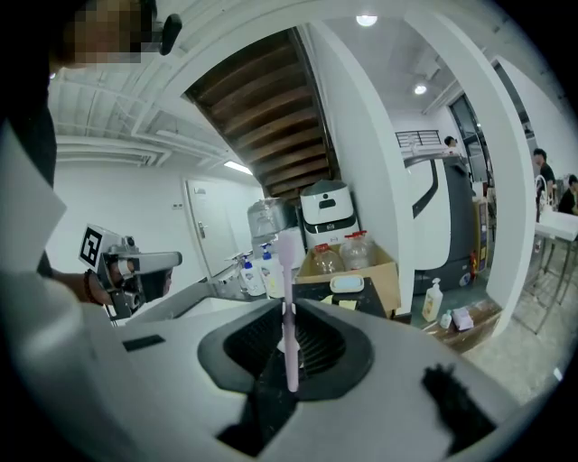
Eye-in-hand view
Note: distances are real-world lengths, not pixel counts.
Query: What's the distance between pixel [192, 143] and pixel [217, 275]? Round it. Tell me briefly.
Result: Roughly 2.5 m.
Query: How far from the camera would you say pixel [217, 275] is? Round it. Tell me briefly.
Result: Maybe 2.5 m.
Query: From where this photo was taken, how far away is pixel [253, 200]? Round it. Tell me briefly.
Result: Looks like 4.3 m.
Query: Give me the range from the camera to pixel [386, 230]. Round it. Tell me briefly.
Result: Depth: 0.7 m.
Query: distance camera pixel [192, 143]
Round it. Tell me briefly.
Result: Maybe 1.7 m.
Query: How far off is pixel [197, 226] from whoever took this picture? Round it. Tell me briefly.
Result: Depth: 2.3 m.
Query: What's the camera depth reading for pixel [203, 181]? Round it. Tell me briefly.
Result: 2.6 m or so.
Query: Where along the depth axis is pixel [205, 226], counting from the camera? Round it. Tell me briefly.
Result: 2.5 m.
